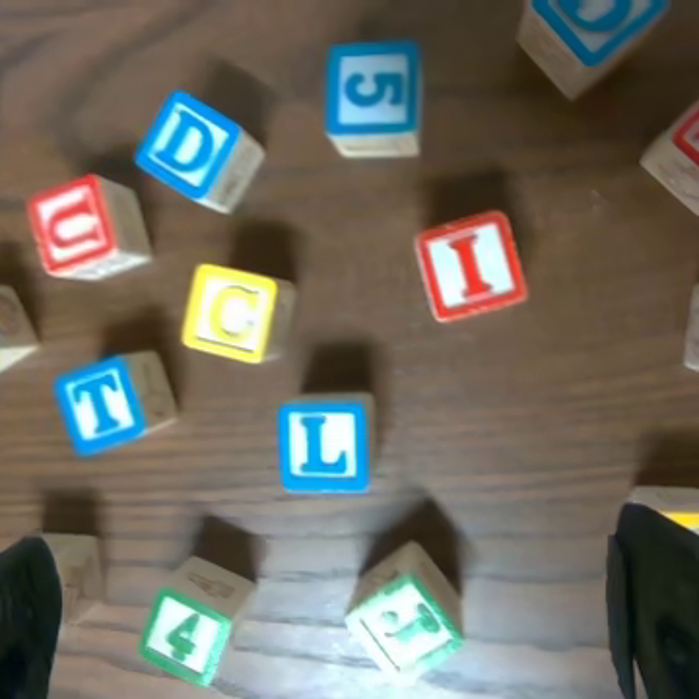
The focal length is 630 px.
1. Turn this photo 90° to the right: does the green-edged cube seen at (x=402, y=618) end up below or above the yellow block seen at (x=233, y=298)?
1) above
2) below
2
2. If a robot told to pick up whichever of the green-edged cube seen at (x=402, y=618) or the yellow block seen at (x=233, y=298) is on the right grabbed the wrong one, which did it grab?
1) the yellow block
2) the green-edged cube
1
